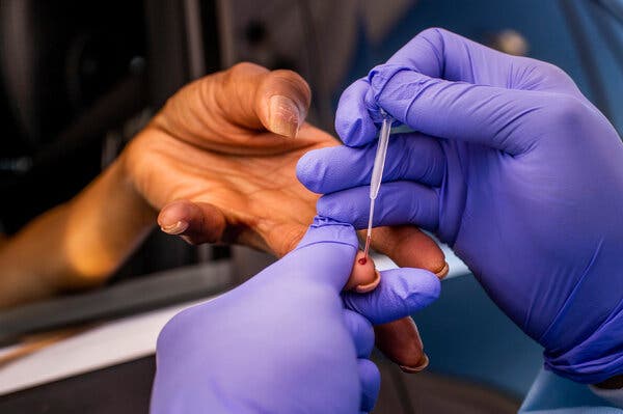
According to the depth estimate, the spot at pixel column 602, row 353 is 37 centimetres from the camera.
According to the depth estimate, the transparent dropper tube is 36 centimetres from the camera.
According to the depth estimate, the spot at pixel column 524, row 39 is 50 centimetres from the camera.
